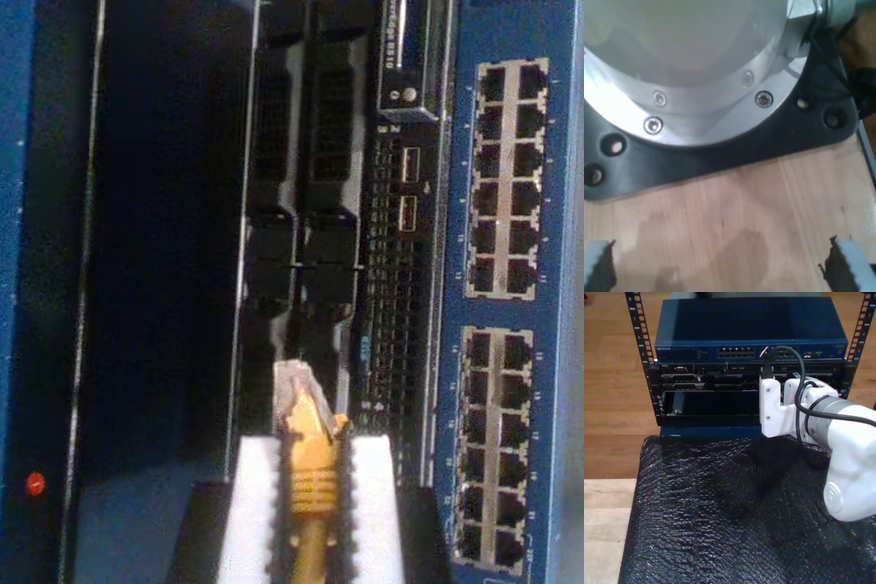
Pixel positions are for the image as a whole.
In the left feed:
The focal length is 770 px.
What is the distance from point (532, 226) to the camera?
0.933 feet

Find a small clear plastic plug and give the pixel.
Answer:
(294, 391)

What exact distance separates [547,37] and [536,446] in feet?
0.496

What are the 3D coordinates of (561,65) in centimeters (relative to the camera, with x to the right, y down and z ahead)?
(9.9, -8.3, 28.2)

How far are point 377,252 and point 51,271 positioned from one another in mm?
172

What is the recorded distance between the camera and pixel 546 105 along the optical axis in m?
0.284

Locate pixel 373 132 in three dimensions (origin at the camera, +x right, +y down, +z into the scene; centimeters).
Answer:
(3.2, -6.3, 30.4)

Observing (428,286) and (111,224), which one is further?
(111,224)

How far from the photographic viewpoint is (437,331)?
11.69 inches

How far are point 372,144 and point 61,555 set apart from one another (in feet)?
0.819

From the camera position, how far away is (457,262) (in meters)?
0.297

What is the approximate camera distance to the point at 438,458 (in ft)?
0.977

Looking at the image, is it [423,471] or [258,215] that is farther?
[258,215]

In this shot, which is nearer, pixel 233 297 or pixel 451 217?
pixel 451 217

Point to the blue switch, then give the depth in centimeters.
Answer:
[517, 304], 28.6 centimeters

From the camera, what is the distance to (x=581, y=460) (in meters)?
0.316

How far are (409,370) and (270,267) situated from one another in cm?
7.3

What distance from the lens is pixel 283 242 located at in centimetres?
32.1

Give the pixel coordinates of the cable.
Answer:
(308, 495)

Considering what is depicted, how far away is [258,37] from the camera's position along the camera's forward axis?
332 mm
